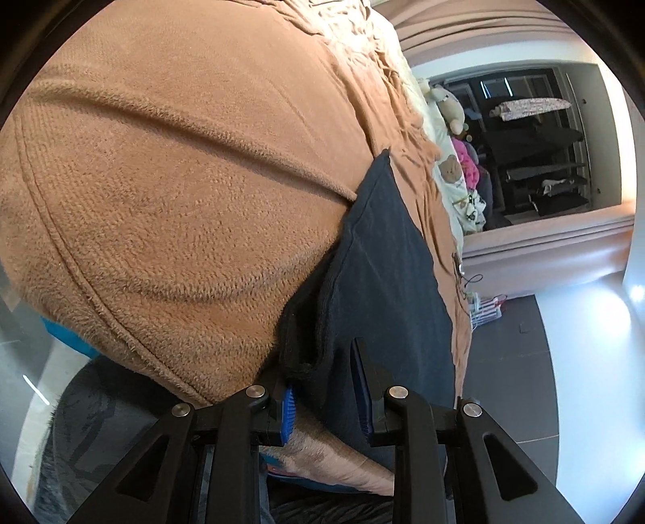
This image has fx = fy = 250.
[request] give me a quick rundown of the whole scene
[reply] A wrist-view shot, turned on its side, shows a black two-jaw gripper over a bed with a tan fleece blanket and a folded dark cloth on it. A plush toy and some bright fabric sit further back, near a window or mirror-like opening with curtain-like fabric beside it. A white wall and grey panels are off to the right.
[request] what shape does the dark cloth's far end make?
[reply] a pointed corner, roughly triangular
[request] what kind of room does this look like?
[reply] a bedroom
[request] In terms of distance from the camera, does the surface at (390, 117) exceed the brown fleece blanket at pixel (182, 181)?
[reply] Yep.
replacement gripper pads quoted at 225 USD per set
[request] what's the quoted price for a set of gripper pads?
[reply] A set of gripper pads is quoted at 225 USD.
